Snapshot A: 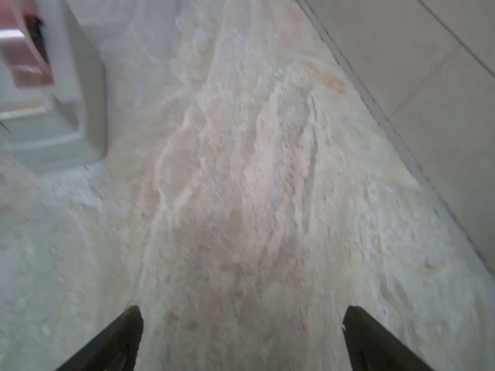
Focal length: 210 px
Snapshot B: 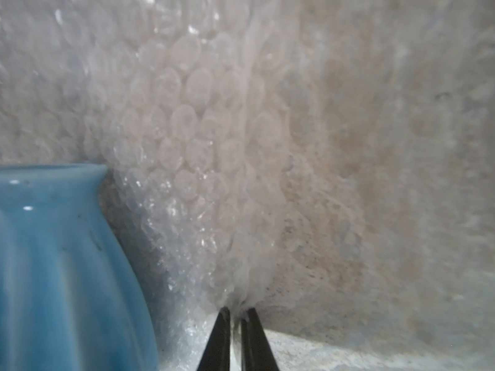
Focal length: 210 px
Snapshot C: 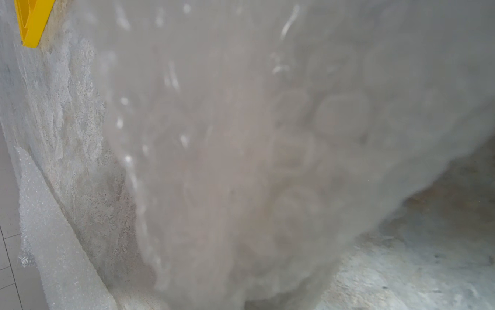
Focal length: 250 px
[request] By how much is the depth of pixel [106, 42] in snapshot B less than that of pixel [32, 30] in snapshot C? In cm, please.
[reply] 21.6 centimeters
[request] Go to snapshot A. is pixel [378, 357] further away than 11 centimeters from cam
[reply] No
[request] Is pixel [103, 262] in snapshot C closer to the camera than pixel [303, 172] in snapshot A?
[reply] No
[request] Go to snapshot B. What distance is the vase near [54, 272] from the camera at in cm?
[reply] About 7.3 centimeters
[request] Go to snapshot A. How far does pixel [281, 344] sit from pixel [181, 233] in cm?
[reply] About 9.3 centimeters
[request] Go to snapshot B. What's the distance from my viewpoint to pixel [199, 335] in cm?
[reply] About 10.5 centimeters
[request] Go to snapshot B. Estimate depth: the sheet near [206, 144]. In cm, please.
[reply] About 7.6 centimeters
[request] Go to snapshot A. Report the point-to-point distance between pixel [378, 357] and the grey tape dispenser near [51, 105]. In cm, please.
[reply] About 19.5 centimeters
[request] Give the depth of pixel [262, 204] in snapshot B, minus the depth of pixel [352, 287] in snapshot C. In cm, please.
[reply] -5.2 centimeters
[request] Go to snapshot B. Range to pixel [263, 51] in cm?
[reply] About 6.5 centimeters
